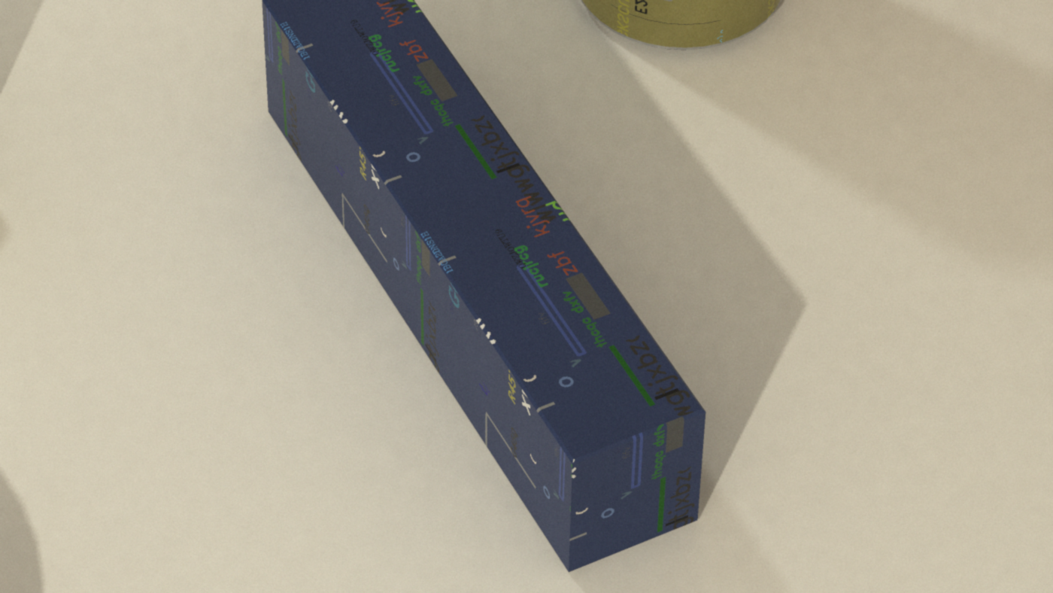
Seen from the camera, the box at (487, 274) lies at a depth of 39.5 inches.
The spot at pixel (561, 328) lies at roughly 39.0 inches from the camera.
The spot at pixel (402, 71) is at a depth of 41.5 inches.
